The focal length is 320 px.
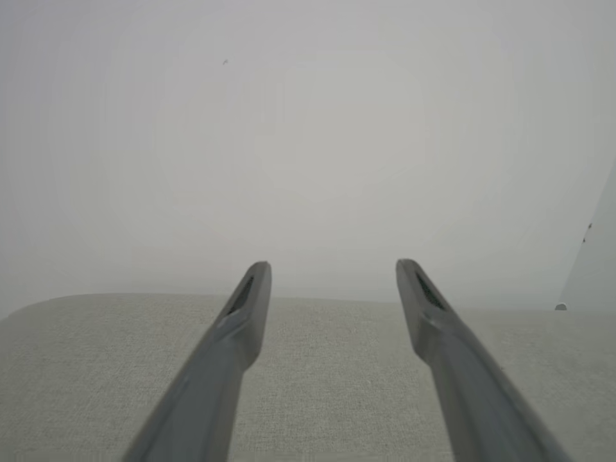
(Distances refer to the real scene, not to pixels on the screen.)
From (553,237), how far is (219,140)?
73.1 cm

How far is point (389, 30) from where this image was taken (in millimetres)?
485

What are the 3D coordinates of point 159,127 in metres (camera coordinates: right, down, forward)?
(-0.237, -0.168, 0.525)

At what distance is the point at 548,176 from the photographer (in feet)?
1.998

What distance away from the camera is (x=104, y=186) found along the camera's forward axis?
1.832 feet

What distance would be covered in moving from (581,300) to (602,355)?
516 millimetres

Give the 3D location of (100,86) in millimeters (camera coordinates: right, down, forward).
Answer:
(-315, -221, 496)

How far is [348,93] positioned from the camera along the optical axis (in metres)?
0.518

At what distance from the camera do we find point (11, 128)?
516mm

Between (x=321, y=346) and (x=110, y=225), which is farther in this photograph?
(x=110, y=225)

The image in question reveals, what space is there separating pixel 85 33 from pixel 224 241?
375 millimetres

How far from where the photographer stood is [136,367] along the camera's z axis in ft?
1.092

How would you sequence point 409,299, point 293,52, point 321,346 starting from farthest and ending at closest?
point 293,52 > point 321,346 > point 409,299

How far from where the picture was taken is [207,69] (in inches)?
19.39

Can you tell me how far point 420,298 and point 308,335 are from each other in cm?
33.1

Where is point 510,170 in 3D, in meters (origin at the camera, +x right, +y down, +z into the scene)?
(0.408, -0.122, 0.595)

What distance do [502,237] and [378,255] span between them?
0.279 m

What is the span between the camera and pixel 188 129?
0.528 m

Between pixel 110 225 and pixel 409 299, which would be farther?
pixel 110 225

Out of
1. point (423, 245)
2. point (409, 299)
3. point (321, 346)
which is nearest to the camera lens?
point (409, 299)

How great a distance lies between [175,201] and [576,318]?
2.316 ft

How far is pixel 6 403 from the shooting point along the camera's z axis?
0.955 ft
